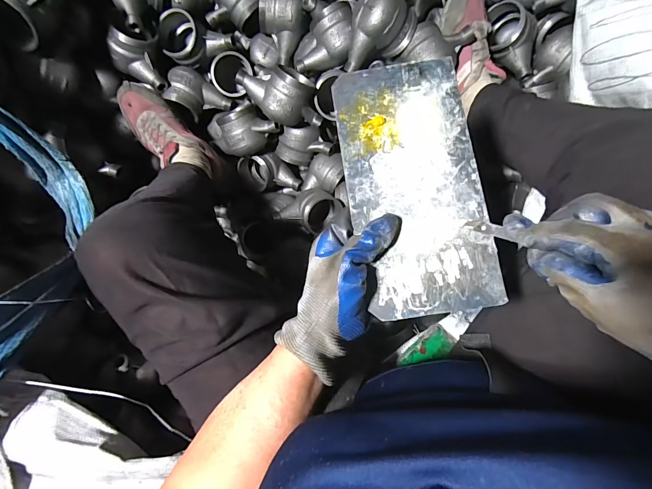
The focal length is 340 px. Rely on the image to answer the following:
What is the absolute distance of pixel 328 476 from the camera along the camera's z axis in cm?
17.7

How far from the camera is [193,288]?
0.291 m

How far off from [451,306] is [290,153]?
47.7 cm

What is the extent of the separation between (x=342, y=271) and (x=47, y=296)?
348 millimetres

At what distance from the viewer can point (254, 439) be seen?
10.46 inches

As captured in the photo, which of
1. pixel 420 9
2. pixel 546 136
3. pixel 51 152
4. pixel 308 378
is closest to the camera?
pixel 308 378

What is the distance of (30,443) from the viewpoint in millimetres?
354

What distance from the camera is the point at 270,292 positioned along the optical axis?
353 millimetres

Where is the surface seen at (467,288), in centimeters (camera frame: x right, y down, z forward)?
(12.2, 3.8, 29.1)

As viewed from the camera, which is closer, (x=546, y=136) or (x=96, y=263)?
(x=96, y=263)

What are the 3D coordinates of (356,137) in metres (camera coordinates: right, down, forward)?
(0.029, -0.100, 0.318)

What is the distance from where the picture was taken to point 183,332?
0.287 m

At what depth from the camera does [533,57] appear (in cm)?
59.9

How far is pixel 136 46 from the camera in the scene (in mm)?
556

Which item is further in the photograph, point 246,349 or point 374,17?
point 374,17

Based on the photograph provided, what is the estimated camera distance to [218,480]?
0.841ft

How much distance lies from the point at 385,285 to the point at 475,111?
40.4 cm

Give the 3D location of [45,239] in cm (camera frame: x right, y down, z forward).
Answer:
(-48.4, -0.8, 57.4)

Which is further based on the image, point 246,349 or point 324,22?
point 324,22

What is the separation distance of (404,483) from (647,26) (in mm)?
503

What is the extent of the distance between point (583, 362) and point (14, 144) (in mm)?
671

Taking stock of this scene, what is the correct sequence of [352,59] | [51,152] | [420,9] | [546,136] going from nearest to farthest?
[546,136]
[51,152]
[352,59]
[420,9]

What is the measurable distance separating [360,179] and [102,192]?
0.513m
